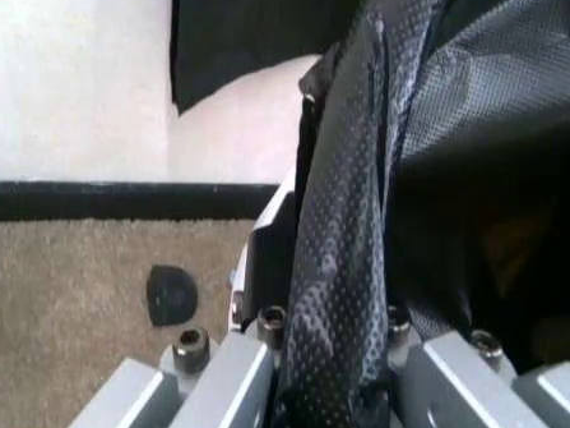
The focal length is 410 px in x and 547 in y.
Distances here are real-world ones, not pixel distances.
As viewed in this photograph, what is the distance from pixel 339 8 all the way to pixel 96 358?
36.9cm

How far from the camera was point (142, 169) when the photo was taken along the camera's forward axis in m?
0.478

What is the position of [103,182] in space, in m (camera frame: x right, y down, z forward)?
(-0.213, -0.028, 0.476)

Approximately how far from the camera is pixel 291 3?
35.0cm

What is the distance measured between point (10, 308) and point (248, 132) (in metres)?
0.297

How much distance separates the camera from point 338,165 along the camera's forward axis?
0.087 metres

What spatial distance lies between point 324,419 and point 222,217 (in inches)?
19.26

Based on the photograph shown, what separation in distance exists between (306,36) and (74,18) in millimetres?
204

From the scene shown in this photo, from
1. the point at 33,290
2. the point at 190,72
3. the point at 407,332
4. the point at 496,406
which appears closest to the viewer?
the point at 496,406

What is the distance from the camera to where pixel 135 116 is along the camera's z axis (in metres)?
0.422

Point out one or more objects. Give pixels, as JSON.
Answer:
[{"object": "garbage bag", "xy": [529, 76]}]

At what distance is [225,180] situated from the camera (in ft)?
1.734

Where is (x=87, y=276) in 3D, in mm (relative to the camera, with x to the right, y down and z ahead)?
(-231, 55, 472)

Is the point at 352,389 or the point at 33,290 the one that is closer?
the point at 352,389

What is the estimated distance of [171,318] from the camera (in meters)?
0.484

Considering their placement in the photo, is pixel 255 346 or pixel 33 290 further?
pixel 33 290

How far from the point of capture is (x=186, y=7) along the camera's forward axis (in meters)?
0.284

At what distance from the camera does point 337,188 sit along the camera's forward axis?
8.7cm
